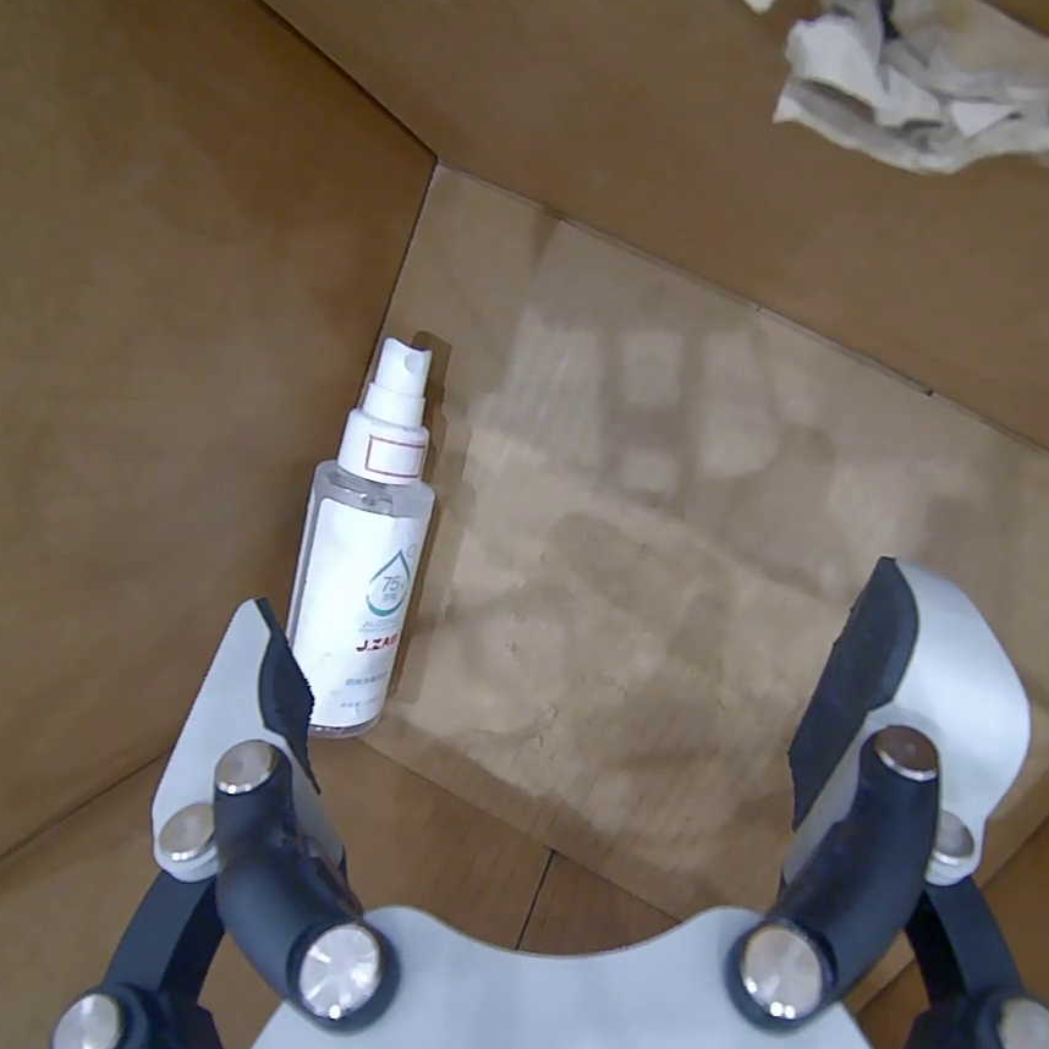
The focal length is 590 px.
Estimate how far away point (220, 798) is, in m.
0.08
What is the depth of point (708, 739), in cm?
21.6
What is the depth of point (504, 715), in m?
0.23
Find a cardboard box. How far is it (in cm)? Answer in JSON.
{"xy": [132, 261], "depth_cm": 11.3}
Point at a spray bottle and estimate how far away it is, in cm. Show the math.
Pixel: (364, 558)
Edges: (304, 525), (425, 550)
Apparent size = sqrt((425 - 304)^2 + (550 - 525)^2) = 124 px
True size ≈ 4.0 cm
Distance = focal length * true size / apparent size = 590 * 4.0 / 124 = 19.0 cm
